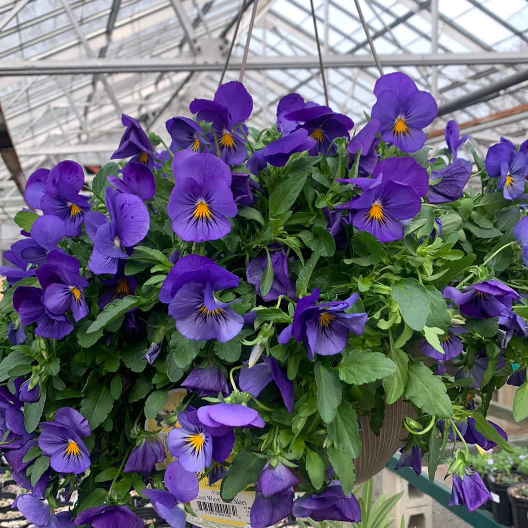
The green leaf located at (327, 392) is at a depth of 21.3 in.
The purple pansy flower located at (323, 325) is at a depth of 21.3 in.
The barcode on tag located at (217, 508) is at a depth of 25.5 in.
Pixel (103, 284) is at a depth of 25.6 in.
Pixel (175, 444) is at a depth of 21.4 in.
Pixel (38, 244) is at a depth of 24.8 in.
